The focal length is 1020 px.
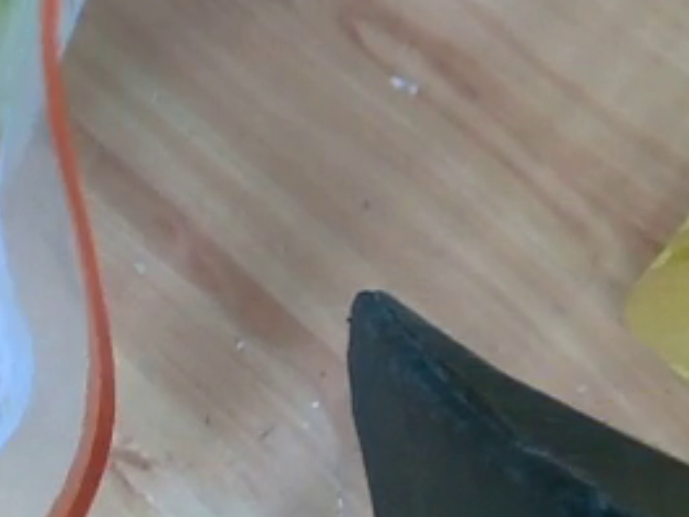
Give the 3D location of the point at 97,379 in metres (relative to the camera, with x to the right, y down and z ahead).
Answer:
(-0.077, 0.038, 0.314)

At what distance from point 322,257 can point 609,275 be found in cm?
8.9

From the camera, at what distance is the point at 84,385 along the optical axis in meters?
0.313

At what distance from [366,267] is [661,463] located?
234 millimetres

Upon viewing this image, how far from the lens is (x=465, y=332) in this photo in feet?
1.082

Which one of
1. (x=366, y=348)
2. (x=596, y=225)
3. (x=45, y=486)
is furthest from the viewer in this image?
(x=596, y=225)

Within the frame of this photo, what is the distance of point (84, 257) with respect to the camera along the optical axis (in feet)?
1.037

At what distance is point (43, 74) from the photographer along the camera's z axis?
311mm

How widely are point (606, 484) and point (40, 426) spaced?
10.01 inches

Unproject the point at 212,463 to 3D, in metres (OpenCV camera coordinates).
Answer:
(-0.041, 0.063, 0.317)

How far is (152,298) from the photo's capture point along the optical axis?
1.044 ft

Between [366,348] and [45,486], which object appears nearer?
[366,348]

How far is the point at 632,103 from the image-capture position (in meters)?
0.342

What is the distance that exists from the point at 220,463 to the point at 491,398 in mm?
221

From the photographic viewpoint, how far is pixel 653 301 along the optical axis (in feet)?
0.990

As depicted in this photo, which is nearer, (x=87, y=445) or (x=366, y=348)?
(x=366, y=348)

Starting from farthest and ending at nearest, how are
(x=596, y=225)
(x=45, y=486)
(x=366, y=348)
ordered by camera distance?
1. (x=596, y=225)
2. (x=45, y=486)
3. (x=366, y=348)

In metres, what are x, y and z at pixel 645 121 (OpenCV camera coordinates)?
(0.093, -0.044, 0.342)

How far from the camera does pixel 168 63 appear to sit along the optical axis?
12.77 inches

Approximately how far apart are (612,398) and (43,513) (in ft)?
0.585

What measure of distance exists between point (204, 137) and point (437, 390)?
0.226m

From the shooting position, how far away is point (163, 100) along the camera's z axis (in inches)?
12.72
